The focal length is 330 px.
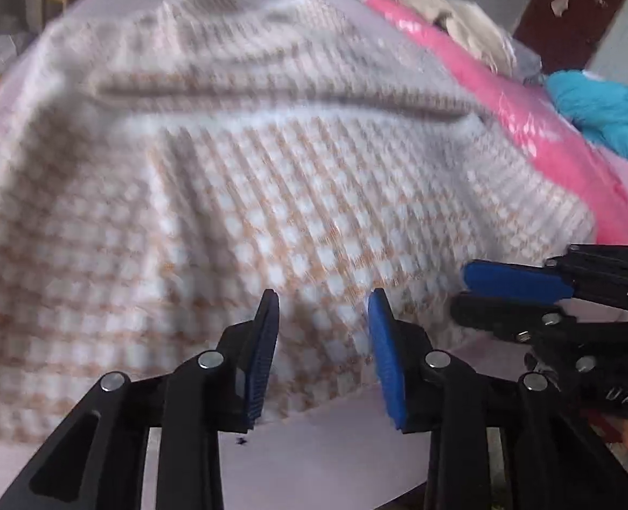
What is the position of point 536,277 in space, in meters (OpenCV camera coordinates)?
(0.120, 0.015, 0.150)

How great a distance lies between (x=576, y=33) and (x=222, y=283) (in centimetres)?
312.1

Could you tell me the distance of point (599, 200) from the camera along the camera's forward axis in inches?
12.42

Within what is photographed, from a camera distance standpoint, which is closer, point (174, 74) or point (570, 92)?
point (174, 74)

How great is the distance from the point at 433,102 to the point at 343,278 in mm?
200

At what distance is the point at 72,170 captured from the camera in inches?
5.11

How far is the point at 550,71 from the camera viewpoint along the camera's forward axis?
1.912 m

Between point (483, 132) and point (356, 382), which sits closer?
point (356, 382)

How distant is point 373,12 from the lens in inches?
20.40

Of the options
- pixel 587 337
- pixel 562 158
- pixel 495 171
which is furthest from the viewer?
pixel 562 158

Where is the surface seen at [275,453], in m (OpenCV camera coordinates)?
(-0.016, 0.081, 0.117)

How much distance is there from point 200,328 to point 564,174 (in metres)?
0.449

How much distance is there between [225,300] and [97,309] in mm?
54

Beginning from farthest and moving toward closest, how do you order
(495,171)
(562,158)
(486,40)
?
1. (486,40)
2. (562,158)
3. (495,171)

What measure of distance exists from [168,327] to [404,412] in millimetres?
90

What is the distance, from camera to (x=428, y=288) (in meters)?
0.151

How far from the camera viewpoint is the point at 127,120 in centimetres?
15.5

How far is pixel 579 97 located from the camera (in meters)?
0.578

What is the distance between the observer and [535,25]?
1850 millimetres

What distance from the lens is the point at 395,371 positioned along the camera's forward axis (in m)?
0.080

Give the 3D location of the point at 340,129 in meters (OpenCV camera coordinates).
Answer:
(0.015, -0.073, 0.184)

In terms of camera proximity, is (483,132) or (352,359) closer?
(352,359)

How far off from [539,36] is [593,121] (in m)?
2.336
